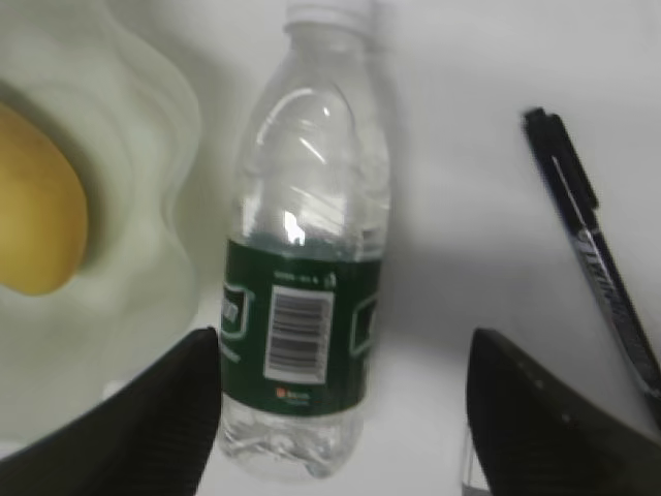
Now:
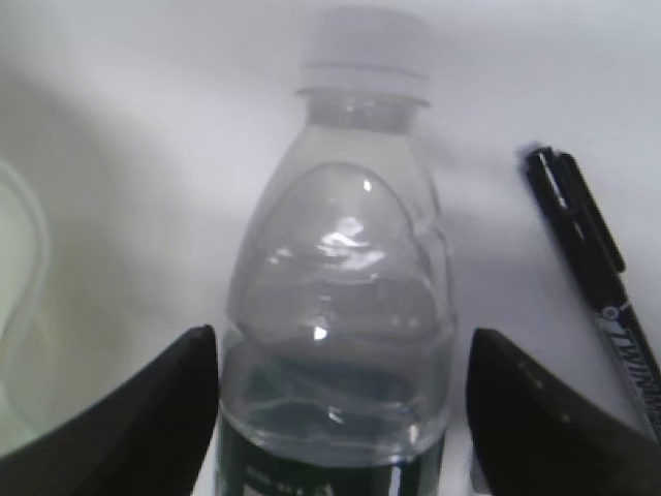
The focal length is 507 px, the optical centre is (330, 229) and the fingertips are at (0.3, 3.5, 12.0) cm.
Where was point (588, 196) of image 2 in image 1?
[572, 151]
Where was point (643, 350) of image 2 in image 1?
[609, 267]
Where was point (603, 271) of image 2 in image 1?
[581, 206]
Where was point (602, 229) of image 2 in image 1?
[581, 174]
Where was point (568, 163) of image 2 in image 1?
[557, 122]
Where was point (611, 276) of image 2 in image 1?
[587, 209]
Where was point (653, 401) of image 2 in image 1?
[617, 310]
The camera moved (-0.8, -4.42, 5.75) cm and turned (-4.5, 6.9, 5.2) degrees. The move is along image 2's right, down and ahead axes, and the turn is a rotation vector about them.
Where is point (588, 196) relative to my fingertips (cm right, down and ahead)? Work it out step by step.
In image 1: (572, 151)
Lens distortion: small
Without the rotation = (572, 151) rotated by (4.5, -6.9, -5.2) degrees = (495, 96)
Shift in y = 96 - 196 = -100 px
Pixels from centre = 96 - 229 = -133 px
Depth = (focal length × move down - pixels from centre × move ahead) / shift = (507 × (-4.42) - (-133) × 5.75) / (-100) = (-2240.94 - (-764.75)) / (-100) = -1476.19 / (-100) = 14.8 cm
Right of the camera = (x - centre x) × depth / focal length = (588 - 330) × 14.8 / 507 = 7.5 cm
Down from the camera = (y - centre y) × depth / focal length = (196 - 229) × 14.8 / 507 = -1.0 cm
From the fingertips = (right, down, depth) - fingertips = (7.5, -1.0, 14.8) - (0.3, 3.5, 12.0) = (7.2, -4.5, 2.8) cm
Between the fingers? no
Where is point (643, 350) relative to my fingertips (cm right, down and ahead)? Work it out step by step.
In image 1: (609, 267)
Lens distortion: small
Without the rotation = (609, 267) rotated by (4.5, -6.9, -5.2) degrees = (534, 205)
Shift in y = 205 - 350 = -145 px
Pixels from centre = 205 - 229 = -24 px
Depth = (focal length × move down - pixels from centre × move ahead) / shift = (507 × (-4.42) - (-24) × 5.75) / (-145) = (-2240.94 - (-138)) / (-145) = -2102.94 / (-145) = 14.5 cm
Right of the camera = (x - centre x) × depth / focal length = (643 - 330) × 14.5 / 507 = 9.0 cm
Down from the camera = (y - centre y) × depth / focal length = (350 - 229) × 14.5 / 507 = 3.5 cm
From the fingertips = (right, down, depth) - fingertips = (9.0, 3.5, 14.5) - (0.3, 3.5, 12.0) = (8.7, 0.0, 2.5) cm
Between the fingers? no
